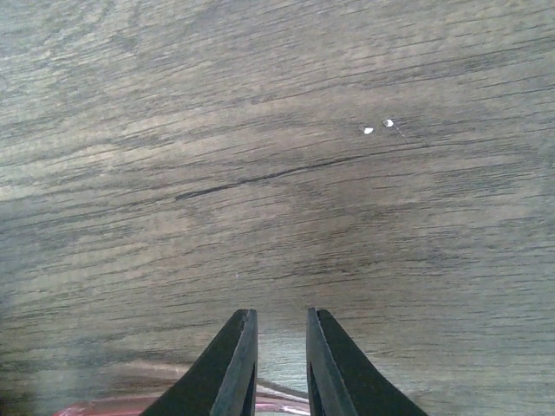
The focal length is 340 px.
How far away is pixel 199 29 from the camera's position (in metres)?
0.146

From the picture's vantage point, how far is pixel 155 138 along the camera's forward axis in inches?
5.80

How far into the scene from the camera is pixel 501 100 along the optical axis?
11.8 centimetres

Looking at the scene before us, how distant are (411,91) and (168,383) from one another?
15.0 cm

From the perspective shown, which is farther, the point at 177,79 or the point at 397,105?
the point at 177,79

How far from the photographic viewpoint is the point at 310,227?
130mm

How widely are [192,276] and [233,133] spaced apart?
0.201ft

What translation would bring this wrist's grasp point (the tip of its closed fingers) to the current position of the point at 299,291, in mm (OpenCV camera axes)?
(8, -2, 34)

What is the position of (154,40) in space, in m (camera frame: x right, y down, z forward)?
(-0.054, -0.075, 0.151)

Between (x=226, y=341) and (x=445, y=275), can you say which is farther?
(x=445, y=275)

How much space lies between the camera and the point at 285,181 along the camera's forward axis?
0.133 m

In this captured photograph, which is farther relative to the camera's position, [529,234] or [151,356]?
[151,356]

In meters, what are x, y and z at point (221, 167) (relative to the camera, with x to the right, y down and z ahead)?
(-0.022, -0.017, 0.140)

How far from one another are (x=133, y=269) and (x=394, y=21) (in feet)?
0.477

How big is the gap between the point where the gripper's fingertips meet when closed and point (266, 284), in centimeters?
3.8

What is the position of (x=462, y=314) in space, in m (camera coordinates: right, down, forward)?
(0.065, 0.037, 0.116)

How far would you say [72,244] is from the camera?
0.503ft

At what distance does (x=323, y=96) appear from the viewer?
13.2cm

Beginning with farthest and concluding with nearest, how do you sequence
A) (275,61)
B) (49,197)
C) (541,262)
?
1. (49,197)
2. (275,61)
3. (541,262)

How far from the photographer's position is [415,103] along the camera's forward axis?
0.408ft

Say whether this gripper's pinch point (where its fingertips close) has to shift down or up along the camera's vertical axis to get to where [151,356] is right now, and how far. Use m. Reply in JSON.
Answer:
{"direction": "down", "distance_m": 0.028}

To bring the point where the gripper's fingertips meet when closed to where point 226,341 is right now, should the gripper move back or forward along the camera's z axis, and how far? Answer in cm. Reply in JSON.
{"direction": "back", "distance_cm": 2.2}

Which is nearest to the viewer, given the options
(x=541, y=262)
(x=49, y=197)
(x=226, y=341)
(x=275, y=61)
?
(x=226, y=341)

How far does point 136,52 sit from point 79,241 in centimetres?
9.0

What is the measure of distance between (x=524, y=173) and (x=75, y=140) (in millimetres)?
184

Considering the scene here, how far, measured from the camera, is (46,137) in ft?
0.526
